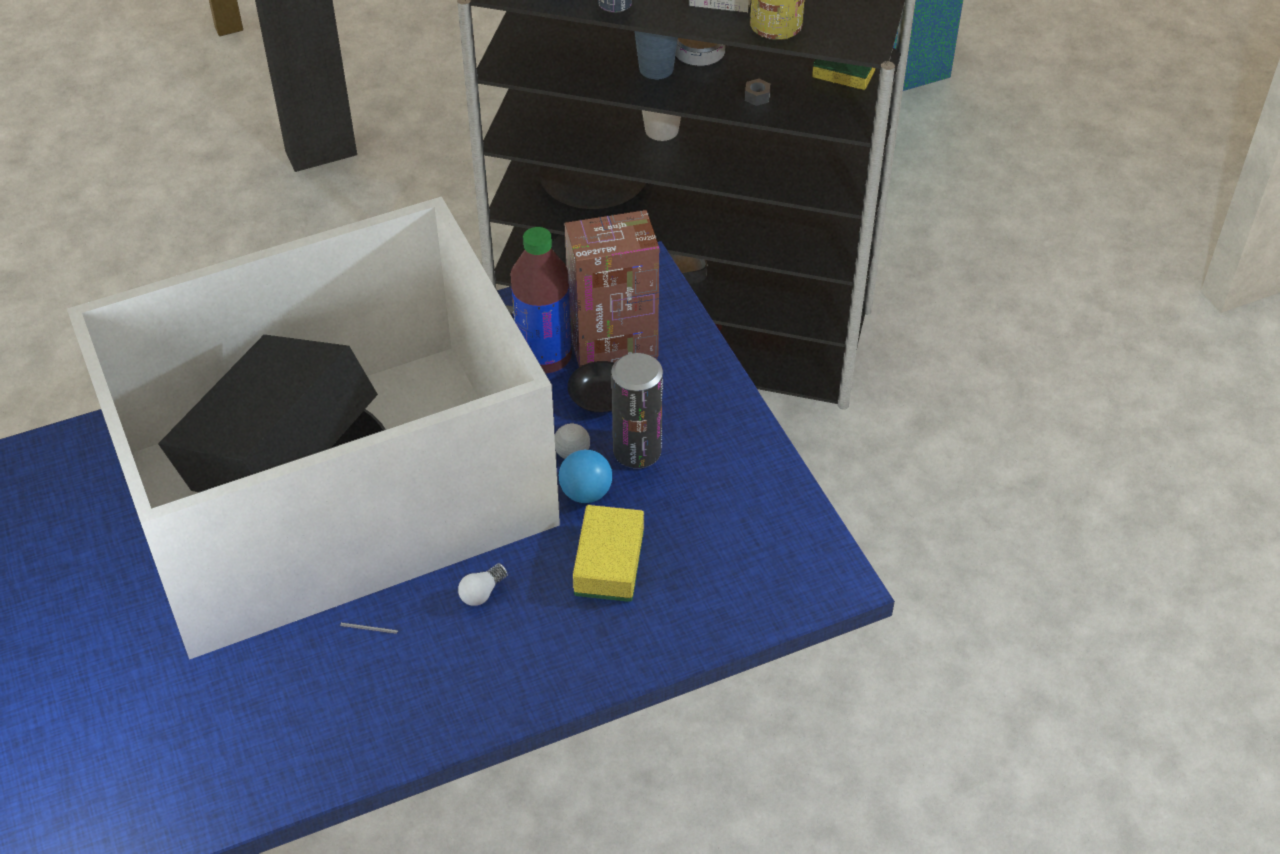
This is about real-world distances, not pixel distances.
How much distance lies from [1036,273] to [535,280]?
1.766 metres

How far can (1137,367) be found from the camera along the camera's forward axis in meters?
3.226

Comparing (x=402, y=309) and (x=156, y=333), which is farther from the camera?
(x=402, y=309)

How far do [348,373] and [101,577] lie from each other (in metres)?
0.338

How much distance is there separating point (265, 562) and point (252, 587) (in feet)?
0.116

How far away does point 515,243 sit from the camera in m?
3.218

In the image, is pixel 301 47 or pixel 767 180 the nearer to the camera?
pixel 767 180

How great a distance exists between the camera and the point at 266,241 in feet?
11.336

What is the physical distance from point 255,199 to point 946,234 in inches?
55.28

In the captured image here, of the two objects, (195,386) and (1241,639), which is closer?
(195,386)

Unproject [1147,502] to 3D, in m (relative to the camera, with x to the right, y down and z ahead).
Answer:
(0.884, 0.132, 3.015)

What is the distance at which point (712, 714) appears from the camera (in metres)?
2.735

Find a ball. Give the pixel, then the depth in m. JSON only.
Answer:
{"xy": [585, 476], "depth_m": 1.810}

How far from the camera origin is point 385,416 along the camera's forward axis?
192.8 centimetres

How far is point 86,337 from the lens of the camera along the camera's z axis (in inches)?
67.22

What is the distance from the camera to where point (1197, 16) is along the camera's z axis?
3.945 m

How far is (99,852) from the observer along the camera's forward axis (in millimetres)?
1583

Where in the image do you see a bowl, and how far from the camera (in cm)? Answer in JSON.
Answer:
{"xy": [592, 386], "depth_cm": 195.6}

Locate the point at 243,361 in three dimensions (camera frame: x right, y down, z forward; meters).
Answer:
(-0.411, -0.068, 1.792)
